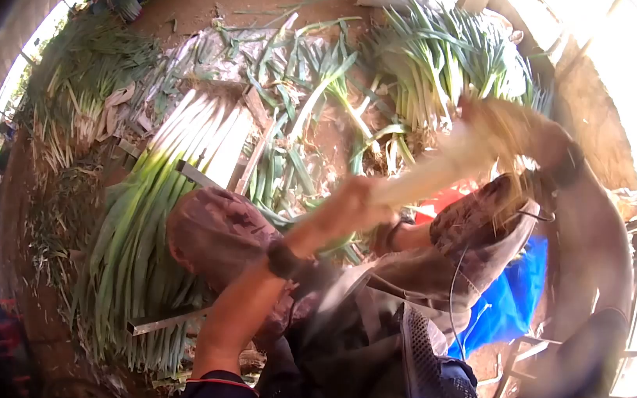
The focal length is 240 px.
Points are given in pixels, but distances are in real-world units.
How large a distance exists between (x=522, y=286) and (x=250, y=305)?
0.908 metres

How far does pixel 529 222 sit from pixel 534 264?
1.924 ft

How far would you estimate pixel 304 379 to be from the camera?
0.258 meters

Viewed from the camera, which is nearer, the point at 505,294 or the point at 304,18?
the point at 505,294

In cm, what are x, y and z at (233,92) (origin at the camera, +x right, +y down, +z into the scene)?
(-24.3, -29.9, 60.0)

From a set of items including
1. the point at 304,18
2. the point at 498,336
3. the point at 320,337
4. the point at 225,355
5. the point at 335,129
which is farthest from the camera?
the point at 304,18

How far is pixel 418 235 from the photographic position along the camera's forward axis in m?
0.603

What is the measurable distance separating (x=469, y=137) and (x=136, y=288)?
2.119 feet

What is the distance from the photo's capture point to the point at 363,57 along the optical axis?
1.020 metres

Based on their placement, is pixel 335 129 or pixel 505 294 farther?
pixel 335 129

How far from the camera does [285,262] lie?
0.990 feet

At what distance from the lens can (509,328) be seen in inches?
21.76

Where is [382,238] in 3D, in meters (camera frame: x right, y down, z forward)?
(0.217, 0.136, 0.792)

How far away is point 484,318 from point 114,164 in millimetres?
1951

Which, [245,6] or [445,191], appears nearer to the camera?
[445,191]

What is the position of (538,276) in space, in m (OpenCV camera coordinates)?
(0.850, 0.306, 0.597)

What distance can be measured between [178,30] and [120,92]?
692 millimetres

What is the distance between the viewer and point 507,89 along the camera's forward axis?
0.647 m

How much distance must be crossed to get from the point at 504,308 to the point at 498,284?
96 mm

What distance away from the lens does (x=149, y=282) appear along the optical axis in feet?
1.411

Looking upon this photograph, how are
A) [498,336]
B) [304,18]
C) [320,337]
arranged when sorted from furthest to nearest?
[304,18]
[498,336]
[320,337]

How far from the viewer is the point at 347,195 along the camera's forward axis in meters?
0.302

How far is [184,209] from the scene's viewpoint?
0.346m
